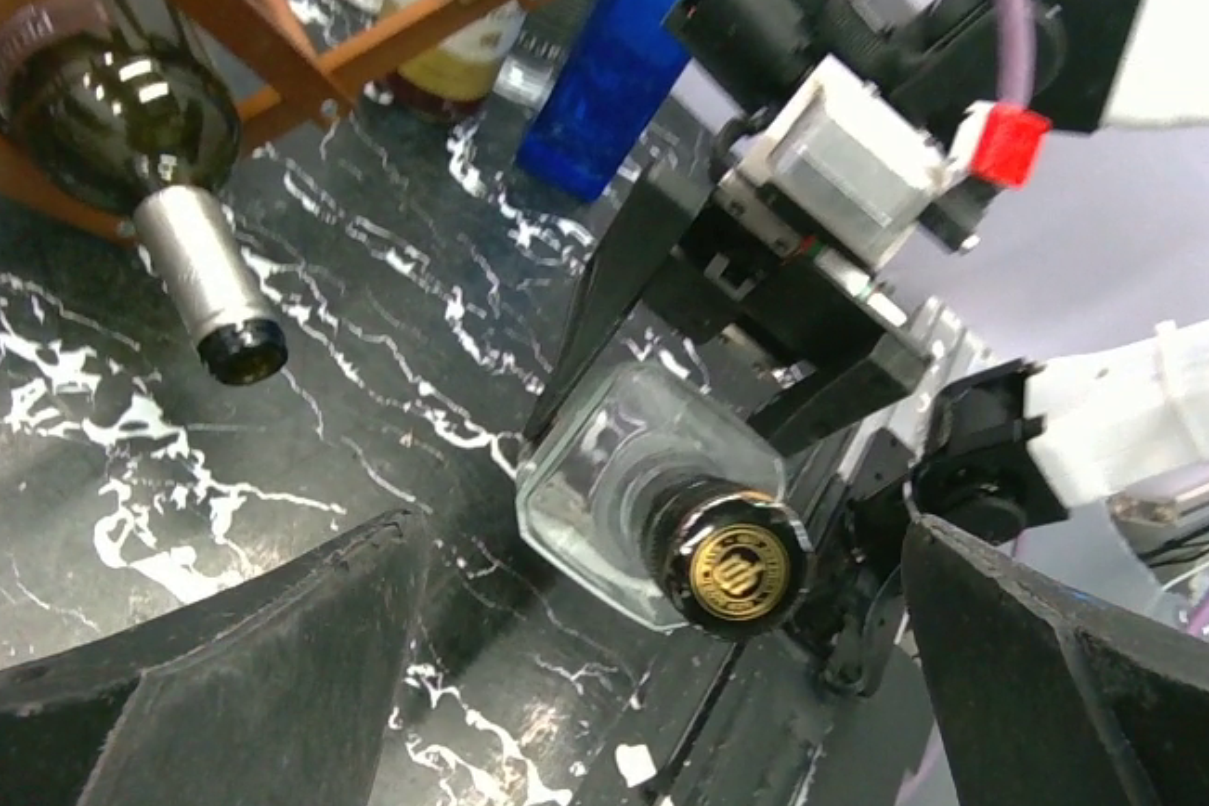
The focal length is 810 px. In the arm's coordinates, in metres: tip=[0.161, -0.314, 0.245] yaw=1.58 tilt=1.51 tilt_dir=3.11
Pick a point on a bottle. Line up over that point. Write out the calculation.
Bottle: pixel (123, 121)
Where the gripper would land: (661, 532)
Gap right in the image ≈ -0.147 m
Gap up in the image ≈ 0.181 m
Image right, in the arm's axes = (cos(yaw), sin(yaw)) = (cos(1.58), sin(1.58)) = (-0.009, 1.000)
Image up, in the arm's axes = (-sin(yaw), cos(yaw)) = (-1.000, -0.009)
Move = gap right · image right + gap up · image up = -0.147 · (-0.009, 1.000) + 0.181 · (-1.000, -0.009) = (-0.180, -0.149) m
New position = tip + move = (0.161, -0.314) + (-0.180, -0.149) = (-0.019, -0.463) m
Distance to move = √((-0.180)² + (-0.149)²) = 0.234 m
Lined up to begin with (within 0.02 m)? 0.234 ≥ 0.02, so no
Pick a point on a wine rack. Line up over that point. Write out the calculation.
Wine rack: pixel (314, 80)
Where the gripper would land: (661, 532)
Gap right in the image ≈ -0.099 m
Gap up in the image ≈ 0.242 m
Image right, in the arm's axes = (cos(yaw), sin(yaw)) = (cos(1.58), sin(1.58)) = (-0.009, 1.000)
Image up, in the arm's axes = (-sin(yaw), cos(yaw)) = (-1.000, -0.009)
Move = gap right · image right + gap up · image up = -0.099 · (-0.009, 1.000) + 0.242 · (-1.000, -0.009) = (-0.241, -0.101) m
New position = tip + move = (0.161, -0.314) + (-0.241, -0.101) = (-0.080, -0.415) m
Distance to move = √((-0.241)² + (-0.101)²) = 0.261 m
Lined up to begin with (within 0.02 m)? 0.261 ≥ 0.02, so no
